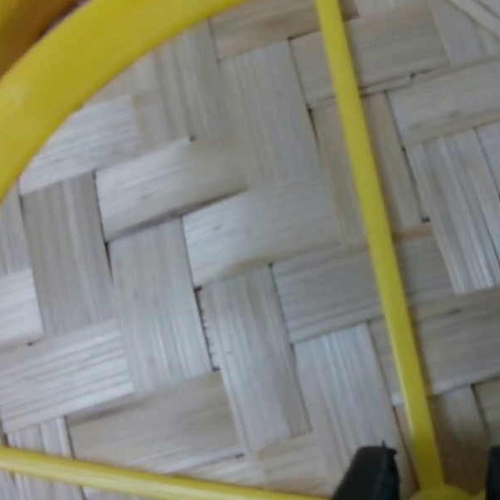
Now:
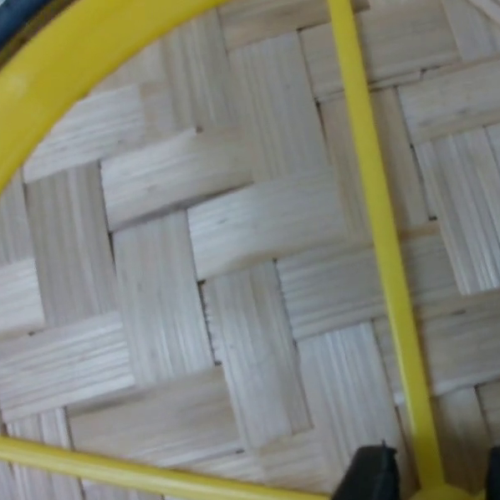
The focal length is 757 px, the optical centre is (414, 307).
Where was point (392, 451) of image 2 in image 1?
on the gripper
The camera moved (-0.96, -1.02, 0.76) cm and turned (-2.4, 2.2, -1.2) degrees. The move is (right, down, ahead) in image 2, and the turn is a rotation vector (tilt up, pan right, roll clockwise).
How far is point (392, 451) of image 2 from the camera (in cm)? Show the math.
Match in image 1: it moves with the camera, so can't triangulate
Estimated depth ≈ 11.2 cm
